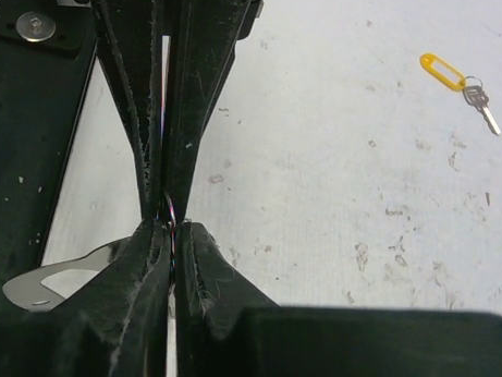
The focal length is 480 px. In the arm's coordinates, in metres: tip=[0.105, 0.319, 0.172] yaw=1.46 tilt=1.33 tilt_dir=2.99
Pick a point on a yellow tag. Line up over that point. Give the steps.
Yellow tag: pixel (437, 67)
Where the gripper would land: (124, 321)
Offset right in the picture: about 0.288 m
Offset up in the picture: about 0.245 m
Picture right, in the arm's axes = (cos(yaw), sin(yaw)) = (cos(1.46), sin(1.46)) = (0.111, 0.994)
Picture up, in the arm's axes = (-sin(yaw), cos(yaw)) = (-0.994, 0.111)
Move = offset right * picture right + offset up * picture up = 0.288 * (0.111, 0.994) + 0.245 * (-0.994, 0.111) = (-0.212, 0.313) m
Goal = tip + move = (0.105, 0.319) + (-0.212, 0.313) = (-0.107, 0.632) m
Length of the move = sqrt((-0.212)^2 + 0.313^2) = 0.378 m
Lined up before the move (within 0.02 m)? 0.378 >= 0.02, so no
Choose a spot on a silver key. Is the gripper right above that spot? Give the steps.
Silver key: pixel (475, 95)
Where the gripper would land: (124, 321)
Offset right in the picture: about 0.322 m
Offset up in the picture: about 0.217 m
Picture right, in the arm's axes = (cos(yaw), sin(yaw)) = (cos(1.46), sin(1.46)) = (0.111, 0.994)
Picture up, in the arm's axes = (-sin(yaw), cos(yaw)) = (-0.994, 0.111)
Move = offset right * picture right + offset up * picture up = 0.322 * (0.111, 0.994) + 0.217 * (-0.994, 0.111) = (-0.180, 0.344) m
Goal = tip + move = (0.105, 0.319) + (-0.180, 0.344) = (-0.075, 0.663) m
Length of the move = sqrt((-0.180)^2 + 0.344^2) = 0.388 m
Lined up (within 0.02 m)? 0.388 >= 0.02, so no
